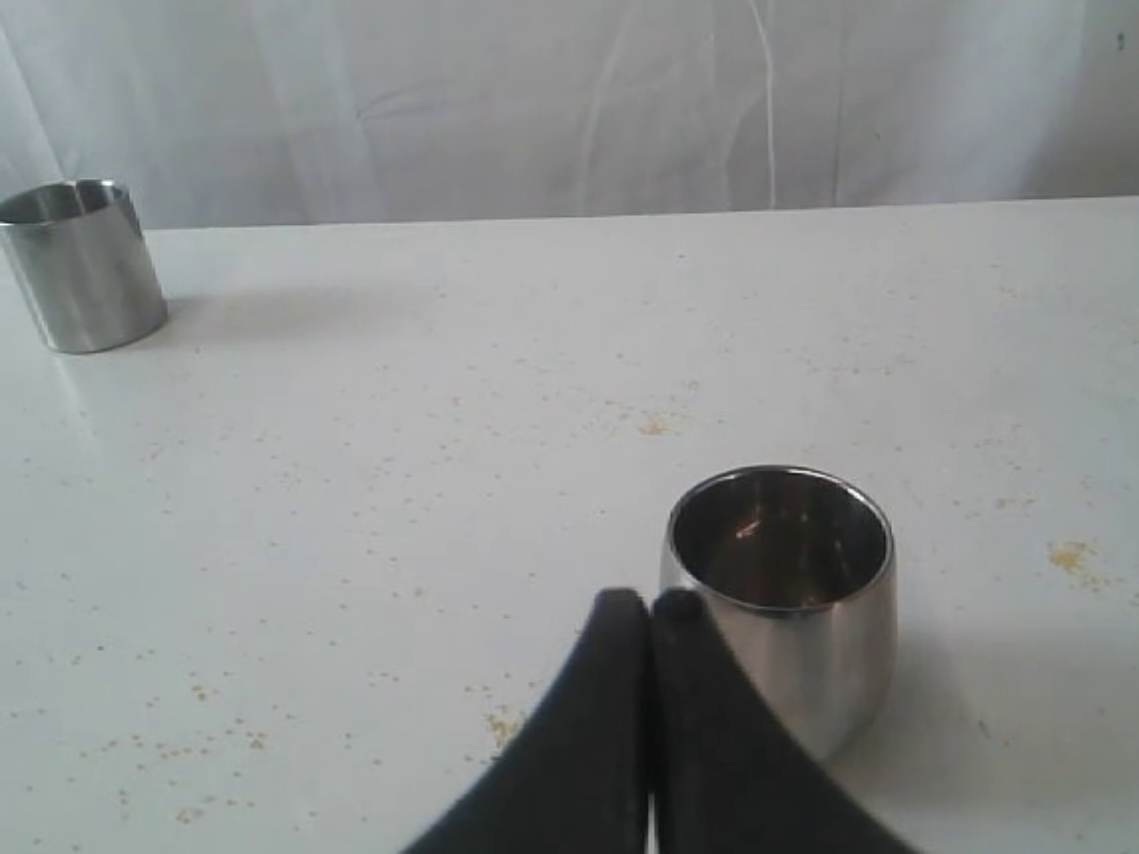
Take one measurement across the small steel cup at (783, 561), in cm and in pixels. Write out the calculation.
Physical span ~ 8.3 cm
Edge pixels: (712, 479), (888, 683)
Span in pixels = sqrt((888 - 712)**2 + (683 - 479)**2) = 269 px
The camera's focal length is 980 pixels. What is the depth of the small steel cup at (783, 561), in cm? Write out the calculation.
Depth = focal length * physical span / span in pixels = 980 * 8.3 / 269 = 30.2 cm
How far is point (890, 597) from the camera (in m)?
0.286
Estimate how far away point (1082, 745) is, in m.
0.310
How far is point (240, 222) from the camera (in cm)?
80.6
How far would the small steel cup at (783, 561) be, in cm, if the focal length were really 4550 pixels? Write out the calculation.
Depth = focal length * physical span / span in pixels = 4550 * 8.3 / 269 = 140.4 cm
